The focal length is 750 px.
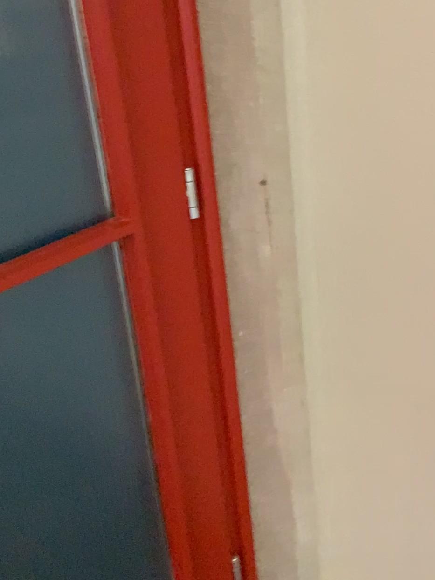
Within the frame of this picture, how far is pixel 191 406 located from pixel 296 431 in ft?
0.93

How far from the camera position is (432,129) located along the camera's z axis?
1121 mm

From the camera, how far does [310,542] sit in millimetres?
1729

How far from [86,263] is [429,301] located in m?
0.57

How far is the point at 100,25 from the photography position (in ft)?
3.25

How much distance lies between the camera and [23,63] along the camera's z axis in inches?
40.3

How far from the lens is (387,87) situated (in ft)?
3.77

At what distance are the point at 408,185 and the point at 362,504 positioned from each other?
74 cm

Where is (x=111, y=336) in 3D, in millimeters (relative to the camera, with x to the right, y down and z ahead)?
(-175, 75, 1255)

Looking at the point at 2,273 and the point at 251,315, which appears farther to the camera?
the point at 251,315

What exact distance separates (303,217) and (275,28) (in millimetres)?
377

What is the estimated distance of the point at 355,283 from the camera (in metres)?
1.36

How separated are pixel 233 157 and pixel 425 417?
593 mm

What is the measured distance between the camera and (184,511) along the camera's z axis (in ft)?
4.85

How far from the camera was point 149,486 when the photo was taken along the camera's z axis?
4.51 feet

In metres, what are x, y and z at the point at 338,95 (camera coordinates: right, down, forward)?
(0.20, -0.32, 1.21)

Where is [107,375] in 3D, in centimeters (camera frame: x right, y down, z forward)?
(-18, 14, 127)

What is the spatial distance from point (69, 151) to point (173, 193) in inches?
7.8

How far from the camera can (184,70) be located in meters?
1.18
